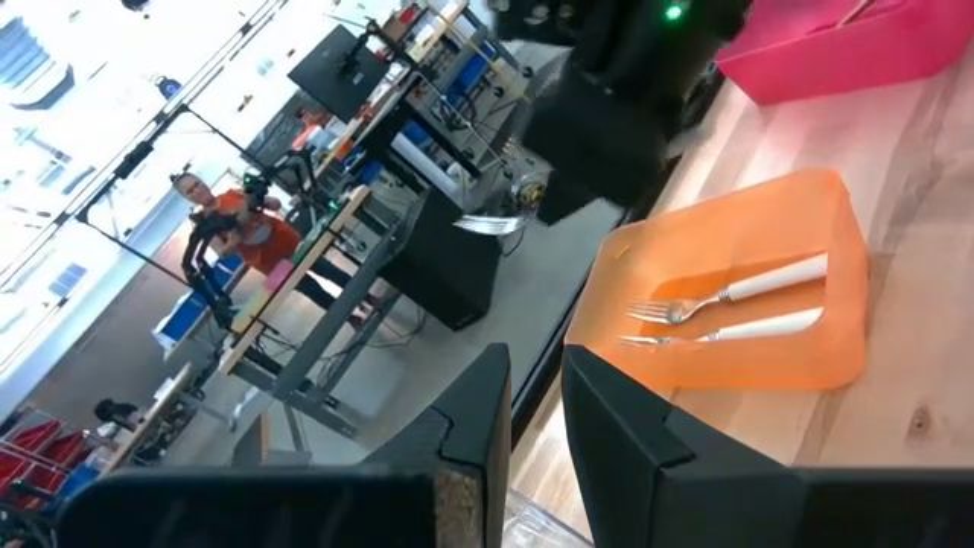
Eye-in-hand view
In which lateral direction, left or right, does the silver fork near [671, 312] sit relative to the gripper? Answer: right
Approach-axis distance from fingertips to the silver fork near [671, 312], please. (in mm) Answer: 277 mm
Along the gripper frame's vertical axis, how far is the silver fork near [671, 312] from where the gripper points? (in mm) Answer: 110 mm down
